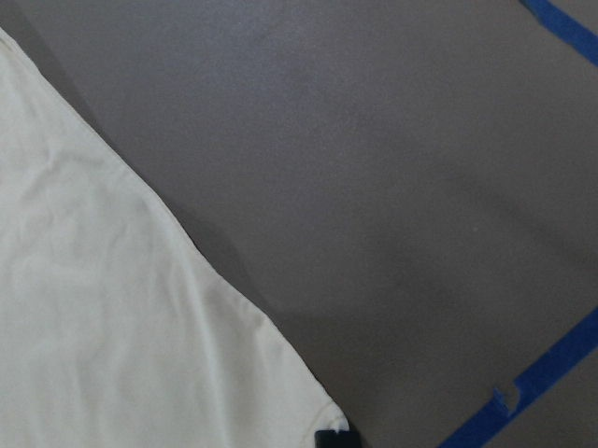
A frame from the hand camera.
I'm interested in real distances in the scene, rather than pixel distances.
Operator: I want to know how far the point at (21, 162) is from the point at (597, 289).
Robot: 29.2cm
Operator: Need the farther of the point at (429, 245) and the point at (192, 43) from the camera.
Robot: the point at (192, 43)
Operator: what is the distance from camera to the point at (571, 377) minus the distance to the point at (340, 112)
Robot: -4.0cm
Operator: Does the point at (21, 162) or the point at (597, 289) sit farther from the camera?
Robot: the point at (21, 162)
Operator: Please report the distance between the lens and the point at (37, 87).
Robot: 25.2cm
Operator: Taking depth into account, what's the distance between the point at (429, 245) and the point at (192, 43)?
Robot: 16.2cm
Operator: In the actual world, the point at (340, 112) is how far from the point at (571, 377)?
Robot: 14.7cm
